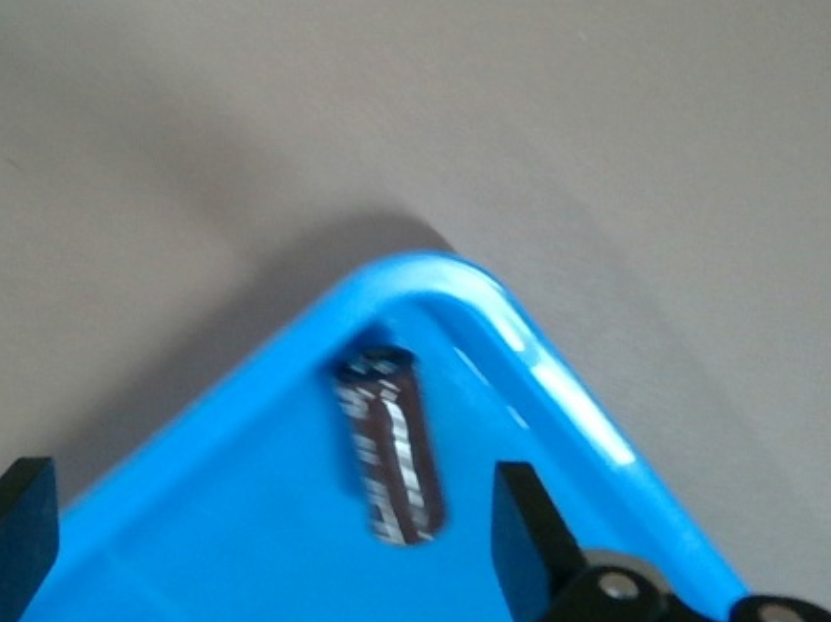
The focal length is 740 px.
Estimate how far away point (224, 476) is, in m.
0.264
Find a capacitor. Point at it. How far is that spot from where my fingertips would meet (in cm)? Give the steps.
Where the fingertips would meet: pixel (274, 501), depth ~ 16.4 cm
Capacitor: pixel (388, 445), depth ~ 24.0 cm
Forward = object depth - fingertip depth = 24.0 - 16.4 = 7.6 cm
Right of the fingertips ~ 3.2 cm
Down from the fingertips ~ 1.0 cm
Total distance = sqrt(forward**2 + right**2 + down**2) = sqrt(7.6**2 + 3.2**2 + 1.0**2) = 8.3 cm
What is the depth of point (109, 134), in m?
0.243
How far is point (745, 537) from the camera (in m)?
0.296
